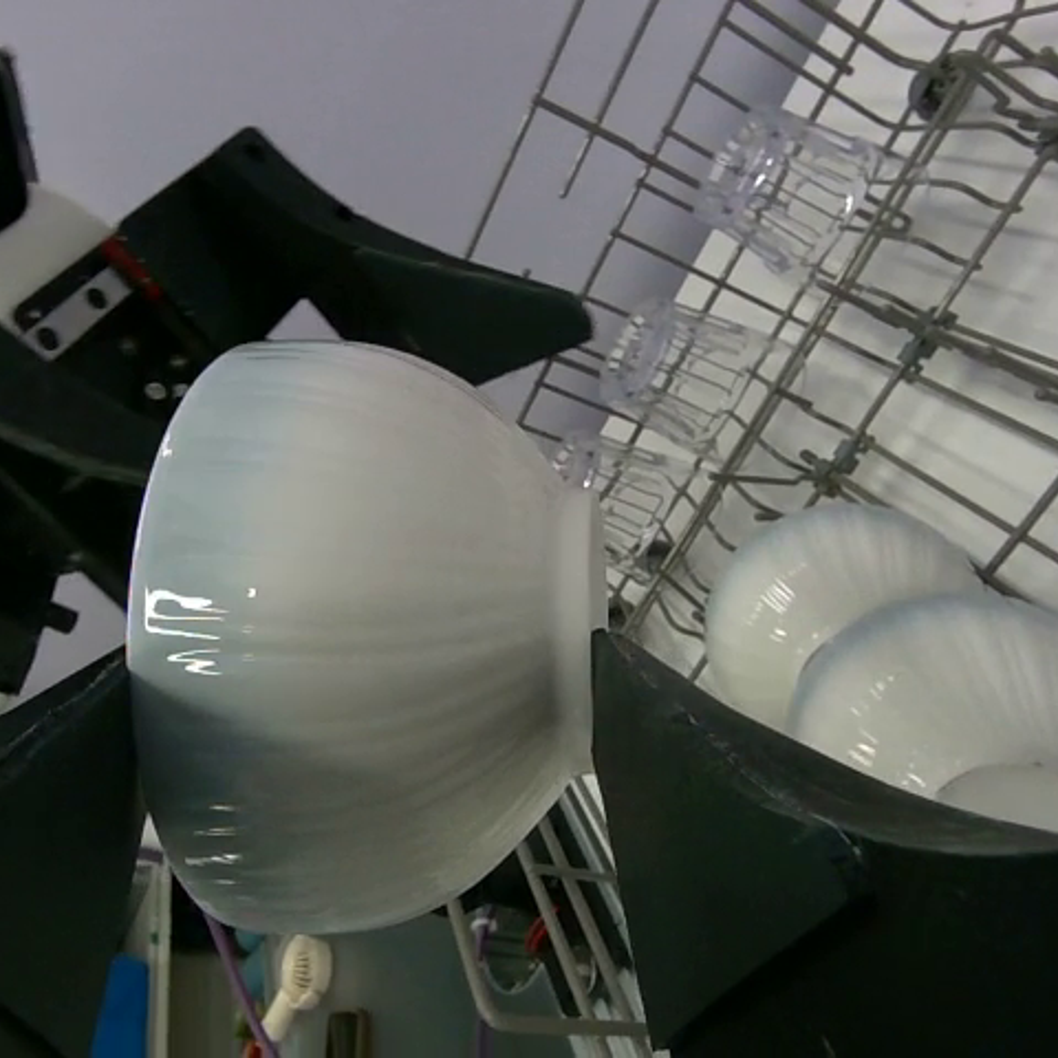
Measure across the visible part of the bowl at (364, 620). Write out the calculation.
Physical span ≈ 10.4 cm
Edges: (364, 344), (364, 929)
Apparent span = 929 - 344 = 585 px
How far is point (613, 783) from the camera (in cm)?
12.8
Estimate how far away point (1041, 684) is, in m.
0.274
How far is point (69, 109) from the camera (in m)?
0.603
